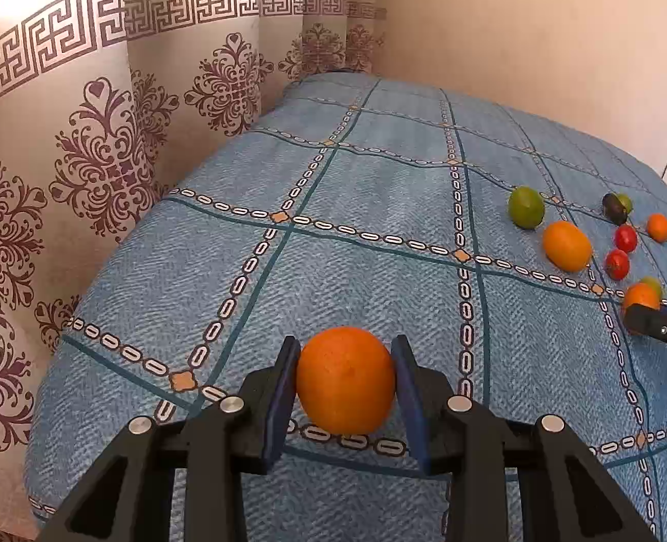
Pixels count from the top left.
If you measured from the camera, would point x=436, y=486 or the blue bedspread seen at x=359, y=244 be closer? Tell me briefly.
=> point x=436, y=486
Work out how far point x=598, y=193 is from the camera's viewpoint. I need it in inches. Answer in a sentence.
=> The camera is 11.7 inches from point x=598, y=193.
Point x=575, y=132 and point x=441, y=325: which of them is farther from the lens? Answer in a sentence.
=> It's point x=575, y=132.
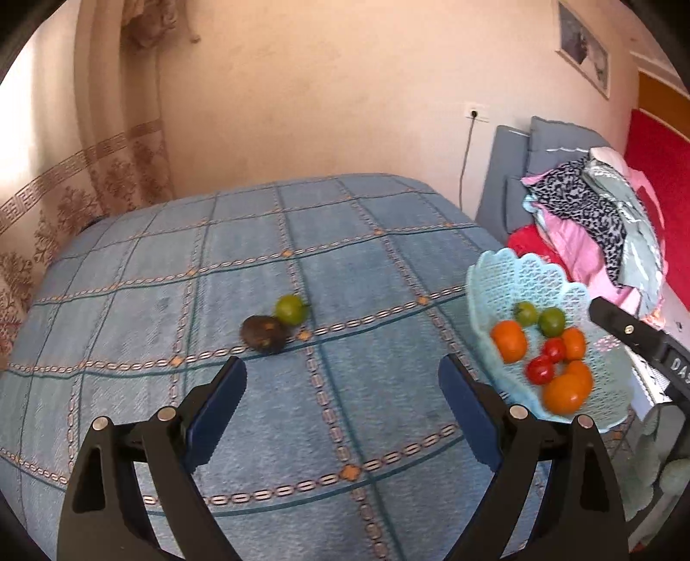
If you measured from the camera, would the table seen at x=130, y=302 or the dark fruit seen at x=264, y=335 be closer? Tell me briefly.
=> the dark fruit
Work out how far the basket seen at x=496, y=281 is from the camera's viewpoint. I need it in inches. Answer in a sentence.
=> The camera is 9.7 inches from the basket seen at x=496, y=281.
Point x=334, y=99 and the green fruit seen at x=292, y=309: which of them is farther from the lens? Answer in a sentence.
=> It's point x=334, y=99.
